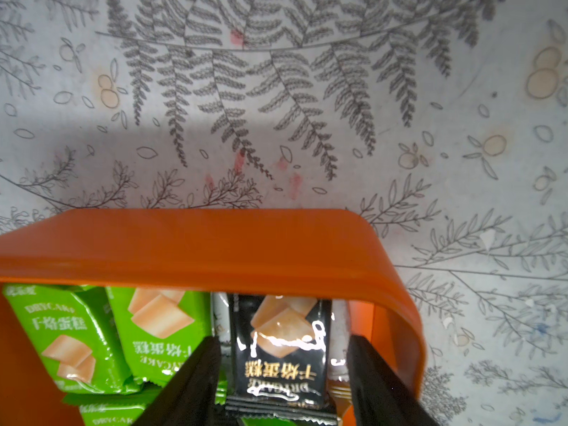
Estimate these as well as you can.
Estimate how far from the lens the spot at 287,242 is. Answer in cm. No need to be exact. 8 centimeters
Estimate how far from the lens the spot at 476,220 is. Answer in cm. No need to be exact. 11 centimeters
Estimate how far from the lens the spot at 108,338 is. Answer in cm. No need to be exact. 12 centimeters
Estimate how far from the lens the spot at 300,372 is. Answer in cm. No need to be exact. 10 centimeters
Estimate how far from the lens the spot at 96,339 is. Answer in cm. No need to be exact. 12 centimeters
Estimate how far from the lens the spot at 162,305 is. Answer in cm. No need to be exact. 10 centimeters
